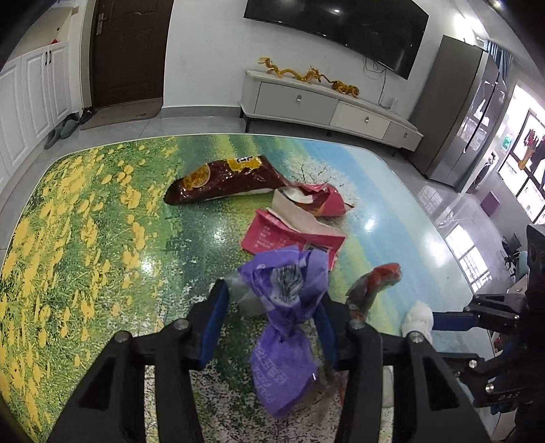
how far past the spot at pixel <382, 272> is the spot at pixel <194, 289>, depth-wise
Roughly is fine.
~0.02 meters
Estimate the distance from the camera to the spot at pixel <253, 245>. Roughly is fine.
~0.16 meters
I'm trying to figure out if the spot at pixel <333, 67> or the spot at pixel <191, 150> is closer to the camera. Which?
the spot at pixel <191, 150>
